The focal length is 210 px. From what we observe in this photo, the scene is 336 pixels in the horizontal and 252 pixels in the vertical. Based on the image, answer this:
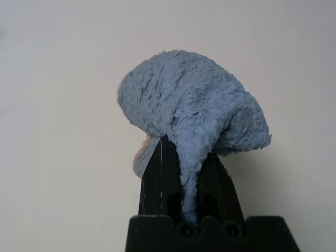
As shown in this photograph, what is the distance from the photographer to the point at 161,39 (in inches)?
13.97

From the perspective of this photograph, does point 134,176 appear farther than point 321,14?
No

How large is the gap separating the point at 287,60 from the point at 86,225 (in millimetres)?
355

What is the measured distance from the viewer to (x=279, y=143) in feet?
0.837

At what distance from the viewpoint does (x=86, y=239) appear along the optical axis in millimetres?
216

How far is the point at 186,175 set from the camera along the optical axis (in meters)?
0.090

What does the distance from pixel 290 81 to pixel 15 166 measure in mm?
392

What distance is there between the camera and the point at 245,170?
0.243m

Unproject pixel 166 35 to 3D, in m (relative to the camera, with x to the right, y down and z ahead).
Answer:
(0.003, -0.157, 0.359)

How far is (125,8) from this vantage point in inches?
15.83

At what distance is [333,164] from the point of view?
0.781 feet

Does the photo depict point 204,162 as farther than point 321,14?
No

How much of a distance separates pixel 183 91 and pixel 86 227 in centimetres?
19.6

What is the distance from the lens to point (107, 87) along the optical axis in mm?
314

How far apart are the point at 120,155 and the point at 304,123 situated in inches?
9.47

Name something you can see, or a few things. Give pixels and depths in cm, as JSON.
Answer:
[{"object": "rag", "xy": [189, 104], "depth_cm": 10.5}]

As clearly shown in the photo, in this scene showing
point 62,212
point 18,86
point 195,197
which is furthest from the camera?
point 18,86

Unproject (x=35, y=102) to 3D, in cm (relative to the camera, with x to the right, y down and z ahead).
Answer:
(-19.6, -3.5, 30.9)
